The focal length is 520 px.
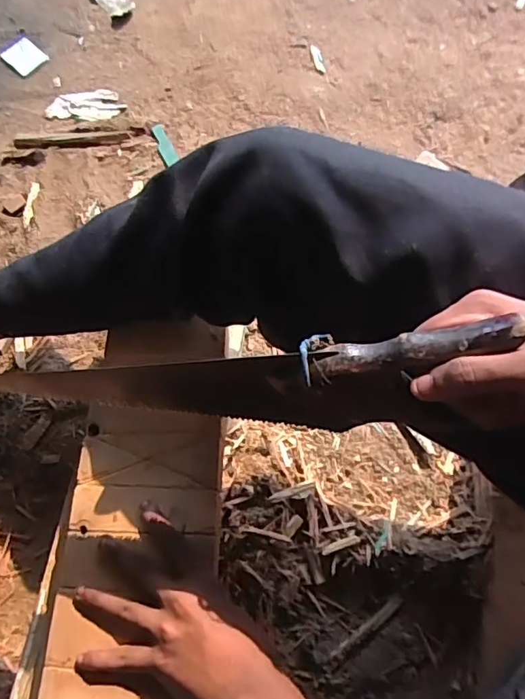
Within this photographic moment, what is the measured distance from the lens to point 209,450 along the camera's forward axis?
45.6 cm

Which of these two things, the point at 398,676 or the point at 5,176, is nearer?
the point at 398,676

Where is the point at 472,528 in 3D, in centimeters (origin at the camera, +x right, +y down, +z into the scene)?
(20.3, 17.4, 54.7)

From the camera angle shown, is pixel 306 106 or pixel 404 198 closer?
pixel 404 198

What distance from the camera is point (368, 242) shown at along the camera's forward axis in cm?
33.3

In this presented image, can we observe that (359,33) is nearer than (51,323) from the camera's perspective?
No

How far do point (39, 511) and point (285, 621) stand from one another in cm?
28.3

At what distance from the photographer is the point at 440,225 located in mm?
328

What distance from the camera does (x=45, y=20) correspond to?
0.880 metres

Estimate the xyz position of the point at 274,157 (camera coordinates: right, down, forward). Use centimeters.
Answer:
(0.7, -12.7, 33.8)

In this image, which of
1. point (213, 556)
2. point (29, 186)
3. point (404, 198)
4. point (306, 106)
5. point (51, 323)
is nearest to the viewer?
point (404, 198)

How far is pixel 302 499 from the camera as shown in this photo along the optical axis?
0.559m

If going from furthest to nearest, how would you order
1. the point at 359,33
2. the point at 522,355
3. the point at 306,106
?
the point at 359,33 → the point at 306,106 → the point at 522,355

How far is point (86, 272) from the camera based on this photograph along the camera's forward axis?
16.48 inches

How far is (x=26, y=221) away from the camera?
72.0 cm

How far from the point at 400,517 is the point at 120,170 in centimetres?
60.4

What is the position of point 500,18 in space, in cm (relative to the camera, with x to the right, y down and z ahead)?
(39.9, -56.5, 90.0)

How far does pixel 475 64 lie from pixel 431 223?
2.255 feet

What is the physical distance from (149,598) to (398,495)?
11.57 inches

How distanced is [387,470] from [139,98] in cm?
68.0

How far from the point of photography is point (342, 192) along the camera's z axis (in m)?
0.334

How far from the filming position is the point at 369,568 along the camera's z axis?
543 mm

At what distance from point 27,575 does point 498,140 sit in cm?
84.8
